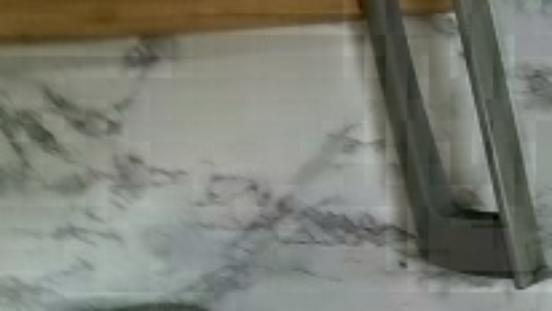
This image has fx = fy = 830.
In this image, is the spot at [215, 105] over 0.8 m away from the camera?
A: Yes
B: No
B
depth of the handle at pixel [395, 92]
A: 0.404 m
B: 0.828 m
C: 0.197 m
A
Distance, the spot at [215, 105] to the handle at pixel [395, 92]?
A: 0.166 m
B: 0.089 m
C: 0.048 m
B
